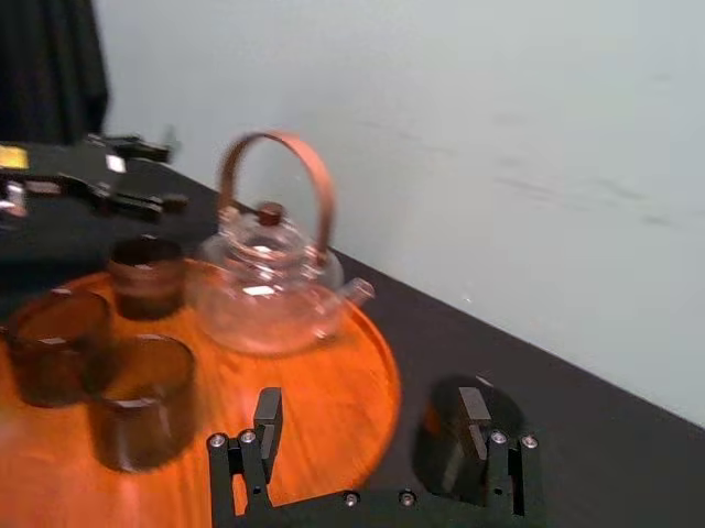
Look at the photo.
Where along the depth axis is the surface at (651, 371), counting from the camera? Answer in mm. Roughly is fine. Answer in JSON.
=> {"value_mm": 421}
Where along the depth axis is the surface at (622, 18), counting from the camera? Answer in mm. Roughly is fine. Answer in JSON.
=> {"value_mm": 361}
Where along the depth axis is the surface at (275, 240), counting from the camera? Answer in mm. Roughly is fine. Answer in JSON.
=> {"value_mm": 383}
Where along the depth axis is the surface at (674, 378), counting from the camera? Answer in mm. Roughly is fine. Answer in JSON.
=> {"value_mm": 411}
